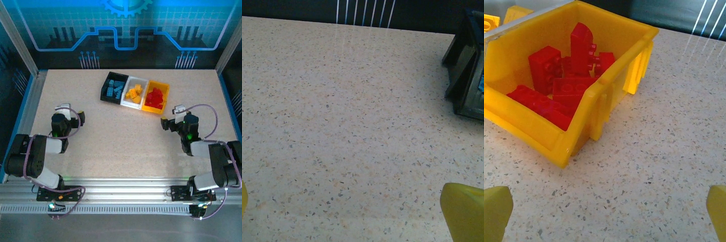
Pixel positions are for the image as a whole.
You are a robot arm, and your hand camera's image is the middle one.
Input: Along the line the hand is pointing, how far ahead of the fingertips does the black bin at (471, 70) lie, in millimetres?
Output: 147 millimetres along the approach axis.
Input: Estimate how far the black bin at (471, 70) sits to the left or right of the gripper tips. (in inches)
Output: My estimate is 5.5 inches to the right.
